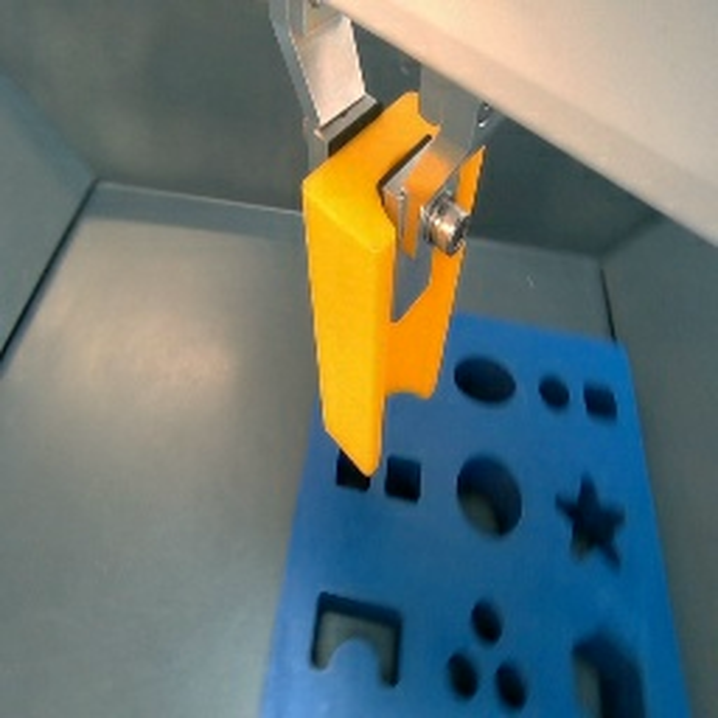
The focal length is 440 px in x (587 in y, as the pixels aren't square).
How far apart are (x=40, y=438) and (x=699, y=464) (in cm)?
49.7

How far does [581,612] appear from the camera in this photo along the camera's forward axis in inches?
10.06

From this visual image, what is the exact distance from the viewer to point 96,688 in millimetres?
276

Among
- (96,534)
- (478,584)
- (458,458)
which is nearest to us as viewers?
(478,584)

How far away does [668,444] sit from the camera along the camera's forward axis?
0.33 m

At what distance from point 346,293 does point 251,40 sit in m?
0.32

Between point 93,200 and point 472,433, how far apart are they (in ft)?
1.39

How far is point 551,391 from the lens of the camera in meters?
0.33

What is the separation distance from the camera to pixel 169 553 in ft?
1.02

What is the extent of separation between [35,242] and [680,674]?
1.817 ft

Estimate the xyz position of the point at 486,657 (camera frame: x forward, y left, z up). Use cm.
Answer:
(24.5, -7.7, -12.7)

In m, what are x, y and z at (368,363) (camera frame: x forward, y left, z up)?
(0.139, -0.006, -0.001)

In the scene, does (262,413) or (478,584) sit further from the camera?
(262,413)

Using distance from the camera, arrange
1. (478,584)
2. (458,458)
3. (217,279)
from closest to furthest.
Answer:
(478,584) → (458,458) → (217,279)

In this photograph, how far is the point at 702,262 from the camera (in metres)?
0.34

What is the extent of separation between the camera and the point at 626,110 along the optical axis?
0.203 feet

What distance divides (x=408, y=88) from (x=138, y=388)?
0.30 meters

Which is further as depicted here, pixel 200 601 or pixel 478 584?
pixel 200 601

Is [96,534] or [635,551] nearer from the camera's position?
[635,551]

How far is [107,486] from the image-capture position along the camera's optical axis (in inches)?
13.05

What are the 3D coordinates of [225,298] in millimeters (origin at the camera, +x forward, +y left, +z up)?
(411, 118, 42)

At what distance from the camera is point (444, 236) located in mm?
107

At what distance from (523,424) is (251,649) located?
0.22 m
